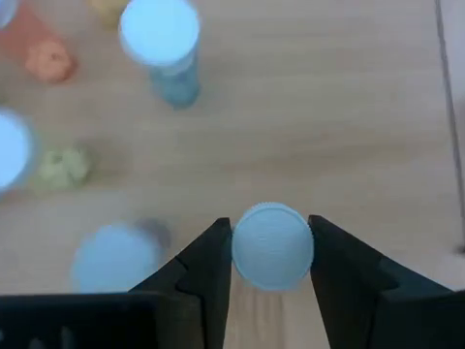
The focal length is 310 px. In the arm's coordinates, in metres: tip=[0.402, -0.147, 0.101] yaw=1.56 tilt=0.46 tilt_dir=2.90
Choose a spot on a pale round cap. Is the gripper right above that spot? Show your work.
Pale round cap: pixel (272, 236)
Where the gripper would land: (267, 232)
Error right in the picture ≈ -0.002 m
Error up in the picture ≈ 0.000 m
Picture right, in the arm's axes = (cos(yaw), sin(yaw)) = (cos(1.56), sin(1.56)) = (0.011, 1.000)
Picture up, in the arm's axes = (-sin(yaw), cos(yaw)) = (-1.000, 0.011)
Move = error right · picture right + error up · picture up = -0.002 · (0.011, 1.000) + 0.000 · (-1.000, 0.011) = (0.000, -0.002) m
Goal = tip + move = (0.402, -0.147) + (0.000, -0.002) = (0.402, -0.149) m
Length of the move = √(0.000² + (-0.002)²) = 0.002 m
Lined up (within 0.02 m)? 0.002 < 0.02, so yes
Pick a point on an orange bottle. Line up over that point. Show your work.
Orange bottle: pixel (4, 19)
Where the gripper would land: (267, 232)
Error right in the picture ≈ -0.089 m
Error up in the picture ≈ 0.071 m
Picture right, in the arm's axes = (cos(yaw), sin(yaw)) = (cos(1.56), sin(1.56)) = (0.011, 1.000)
Picture up, in the arm's axes = (-sin(yaw), cos(yaw)) = (-1.000, 0.011)
Move = error right · picture right + error up · picture up = -0.089 · (0.011, 1.000) + 0.071 · (-1.000, 0.011) = (-0.072, -0.088) m
Goal = tip + move = (0.402, -0.147) + (-0.072, -0.088) = (0.330, -0.235) m
Length of the move = √((-0.072)² + (-0.088)²) = 0.114 m
Lined up before moving (within 0.02 m)? 0.114 ≥ 0.02, so no
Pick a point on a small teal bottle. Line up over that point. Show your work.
Small teal bottle: pixel (159, 24)
Where the gripper would land: (267, 232)
Error right in the picture ≈ -0.038 m
Error up in the picture ≈ 0.069 m
Picture right, in the arm's axes = (cos(yaw), sin(yaw)) = (cos(1.56), sin(1.56)) = (0.011, 1.000)
Picture up, in the arm's axes = (-sin(yaw), cos(yaw)) = (-1.000, 0.011)
Move = error right · picture right + error up · picture up = -0.038 · (0.011, 1.000) + 0.069 · (-1.000, 0.011) = (-0.069, -0.037) m
Goal = tip + move = (0.402, -0.147) + (-0.069, -0.037) = (0.333, -0.184) m
Length of the move = √((-0.069)² + (-0.037)²) = 0.078 m
Lined up before moving (within 0.02 m)? 0.078 ≥ 0.02, so no
